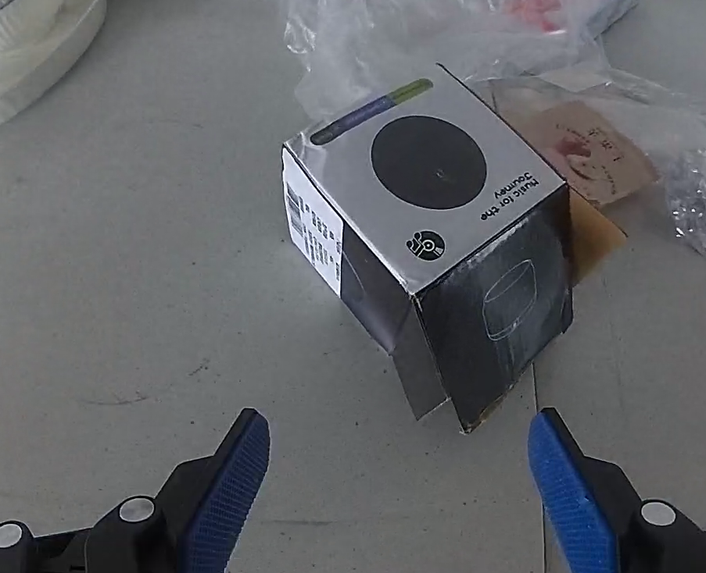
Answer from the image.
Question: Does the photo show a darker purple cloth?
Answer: Nope.

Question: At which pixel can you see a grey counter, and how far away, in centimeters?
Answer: <78, 292>, 23.7 cm

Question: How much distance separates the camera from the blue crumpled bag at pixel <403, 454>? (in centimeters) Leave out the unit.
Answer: Not in the image.

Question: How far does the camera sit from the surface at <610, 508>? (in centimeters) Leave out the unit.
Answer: 7.2

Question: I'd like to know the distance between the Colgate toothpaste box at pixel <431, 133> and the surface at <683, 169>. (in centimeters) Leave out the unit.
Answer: Not in the image.

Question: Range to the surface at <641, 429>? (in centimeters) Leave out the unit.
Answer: 21.4

